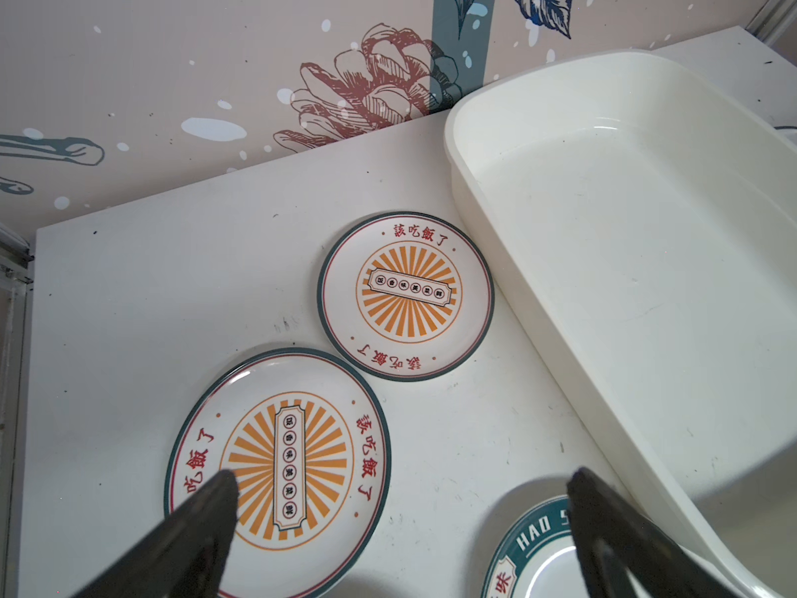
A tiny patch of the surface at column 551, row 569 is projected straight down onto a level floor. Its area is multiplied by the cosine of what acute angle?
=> About 12°.
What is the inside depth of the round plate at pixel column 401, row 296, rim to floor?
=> About 12 mm.
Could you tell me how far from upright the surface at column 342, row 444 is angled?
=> About 87°.
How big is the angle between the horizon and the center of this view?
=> About 65°.
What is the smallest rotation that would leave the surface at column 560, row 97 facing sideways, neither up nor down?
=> About 16°.
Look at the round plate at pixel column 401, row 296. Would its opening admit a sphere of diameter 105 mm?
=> Yep.
